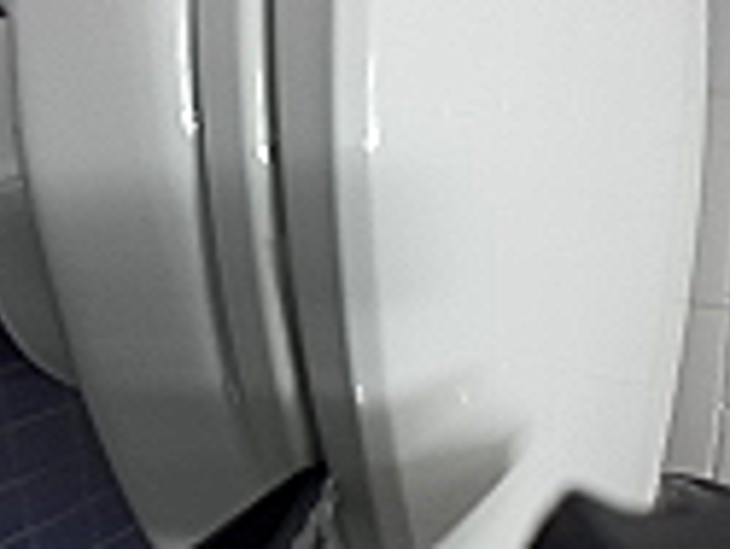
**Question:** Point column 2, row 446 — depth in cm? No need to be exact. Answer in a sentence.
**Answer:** The z-distance from the camera to point column 2, row 446 is 48 centimetres.

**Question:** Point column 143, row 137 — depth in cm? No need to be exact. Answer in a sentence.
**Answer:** The z-distance from the camera to point column 143, row 137 is 12 centimetres.

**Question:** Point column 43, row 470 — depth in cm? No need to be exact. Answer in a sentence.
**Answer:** The z-distance from the camera to point column 43, row 470 is 50 centimetres.

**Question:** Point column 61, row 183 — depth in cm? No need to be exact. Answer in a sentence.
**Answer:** The z-distance from the camera to point column 61, row 183 is 13 centimetres.

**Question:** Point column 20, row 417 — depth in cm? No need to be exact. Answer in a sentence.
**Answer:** The z-distance from the camera to point column 20, row 417 is 49 centimetres.

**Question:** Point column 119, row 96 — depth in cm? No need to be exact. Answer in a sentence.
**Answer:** The z-distance from the camera to point column 119, row 96 is 12 centimetres.

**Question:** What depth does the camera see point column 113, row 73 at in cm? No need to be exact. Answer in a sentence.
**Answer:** The camera sees point column 113, row 73 at a depth of 12 centimetres.

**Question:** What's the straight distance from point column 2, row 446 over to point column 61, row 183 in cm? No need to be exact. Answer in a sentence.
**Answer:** Going straight from point column 2, row 446 to point column 61, row 183 covers 46 centimetres.

